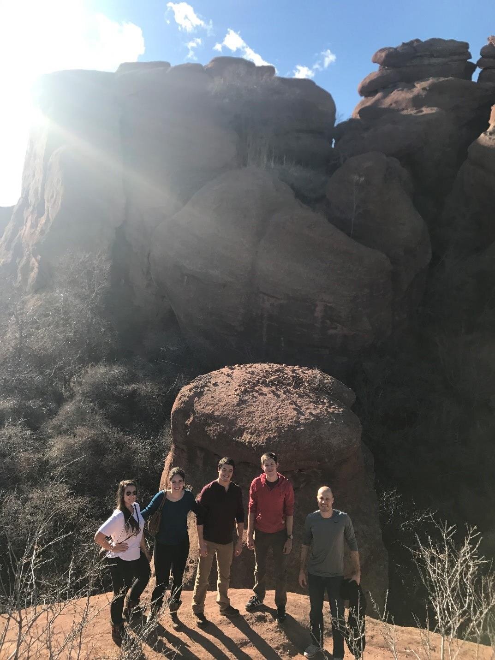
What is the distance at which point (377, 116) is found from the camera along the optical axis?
14.1m

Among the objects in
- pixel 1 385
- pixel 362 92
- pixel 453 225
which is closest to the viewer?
pixel 1 385

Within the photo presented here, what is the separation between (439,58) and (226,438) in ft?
51.2

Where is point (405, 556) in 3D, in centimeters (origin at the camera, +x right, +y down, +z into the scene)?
(220, 315, 621)

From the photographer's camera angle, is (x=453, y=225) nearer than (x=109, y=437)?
No

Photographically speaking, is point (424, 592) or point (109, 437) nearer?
point (424, 592)

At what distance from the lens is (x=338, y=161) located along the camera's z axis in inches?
539

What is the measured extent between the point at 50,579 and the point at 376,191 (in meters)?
9.51

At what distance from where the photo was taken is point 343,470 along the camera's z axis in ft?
17.4

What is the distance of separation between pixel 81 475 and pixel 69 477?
0.20 m

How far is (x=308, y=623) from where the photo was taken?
3.47 metres

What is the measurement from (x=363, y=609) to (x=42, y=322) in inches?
405

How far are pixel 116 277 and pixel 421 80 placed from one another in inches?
453

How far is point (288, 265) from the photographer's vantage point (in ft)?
29.8

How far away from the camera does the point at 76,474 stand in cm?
708

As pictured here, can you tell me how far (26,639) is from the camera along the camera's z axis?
3.21 metres

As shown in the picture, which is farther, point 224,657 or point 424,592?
point 424,592

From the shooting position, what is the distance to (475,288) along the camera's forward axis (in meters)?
10.6

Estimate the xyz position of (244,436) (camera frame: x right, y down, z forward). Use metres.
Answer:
(-0.04, 1.23, 5.16)

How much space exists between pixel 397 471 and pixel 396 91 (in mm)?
12536

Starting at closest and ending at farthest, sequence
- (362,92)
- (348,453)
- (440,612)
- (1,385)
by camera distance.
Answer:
(440,612) → (348,453) → (1,385) → (362,92)

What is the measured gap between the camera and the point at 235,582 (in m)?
4.74

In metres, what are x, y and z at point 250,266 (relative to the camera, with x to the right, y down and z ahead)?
(0.06, -1.34, 9.41)
